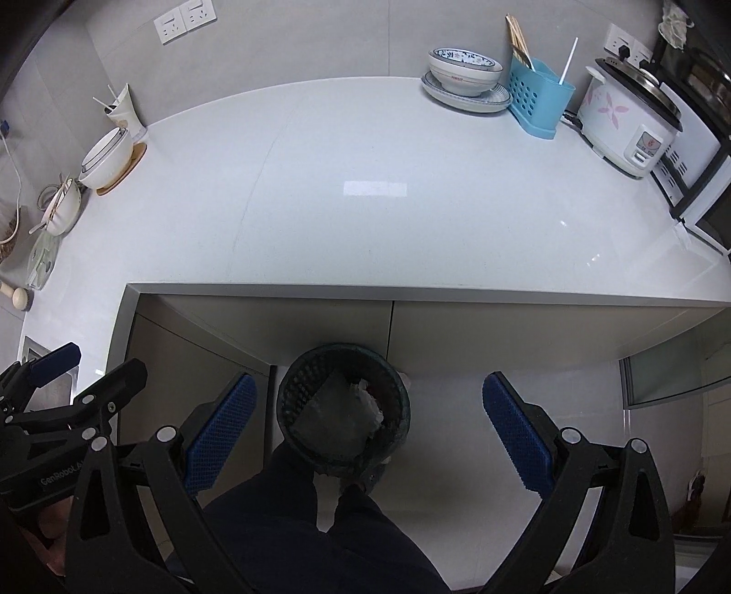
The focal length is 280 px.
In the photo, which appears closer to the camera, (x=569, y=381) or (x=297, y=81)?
(x=297, y=81)

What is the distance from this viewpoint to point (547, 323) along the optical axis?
42.4 cm

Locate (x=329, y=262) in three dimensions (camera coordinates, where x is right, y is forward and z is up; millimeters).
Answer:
(-47, 308, 39)

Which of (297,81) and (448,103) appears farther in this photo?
(297,81)

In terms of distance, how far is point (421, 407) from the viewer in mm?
993

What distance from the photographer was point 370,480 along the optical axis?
87.8 centimetres

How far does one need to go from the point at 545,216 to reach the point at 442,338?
0.989ft

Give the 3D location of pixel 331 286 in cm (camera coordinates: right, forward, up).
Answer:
(-4.3, 30.1, 1.3)

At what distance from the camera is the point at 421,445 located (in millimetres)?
943

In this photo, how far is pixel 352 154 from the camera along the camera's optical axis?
1.252 feet

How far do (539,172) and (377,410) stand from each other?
0.672 metres

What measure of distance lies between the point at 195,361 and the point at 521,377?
3.774 ft

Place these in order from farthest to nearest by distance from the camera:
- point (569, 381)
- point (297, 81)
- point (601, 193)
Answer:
point (569, 381), point (297, 81), point (601, 193)

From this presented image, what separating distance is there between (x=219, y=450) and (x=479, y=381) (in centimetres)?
109.1

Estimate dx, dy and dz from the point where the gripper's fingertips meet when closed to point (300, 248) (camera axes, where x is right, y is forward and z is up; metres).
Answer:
(-0.083, 0.188, 0.095)

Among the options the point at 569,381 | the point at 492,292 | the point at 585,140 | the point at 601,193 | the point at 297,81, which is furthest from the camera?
the point at 569,381

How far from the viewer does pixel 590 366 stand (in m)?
1.017

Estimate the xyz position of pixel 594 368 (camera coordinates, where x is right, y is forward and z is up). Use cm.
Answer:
(106.9, 101.3, -33.7)

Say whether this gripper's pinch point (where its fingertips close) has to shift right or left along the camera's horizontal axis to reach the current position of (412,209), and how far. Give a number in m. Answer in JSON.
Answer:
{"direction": "right", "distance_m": 0.050}

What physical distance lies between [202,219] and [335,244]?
21.4 centimetres

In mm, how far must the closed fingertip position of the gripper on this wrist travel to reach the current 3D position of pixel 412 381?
950

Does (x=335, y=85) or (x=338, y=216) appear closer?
(x=338, y=216)

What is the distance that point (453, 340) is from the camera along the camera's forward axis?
54.8cm

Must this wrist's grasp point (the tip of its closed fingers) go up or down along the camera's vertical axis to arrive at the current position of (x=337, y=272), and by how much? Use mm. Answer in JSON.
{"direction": "up", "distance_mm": 64}

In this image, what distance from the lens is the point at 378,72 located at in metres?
0.496

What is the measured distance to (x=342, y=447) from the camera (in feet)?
1.882

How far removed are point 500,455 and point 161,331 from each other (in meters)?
1.171
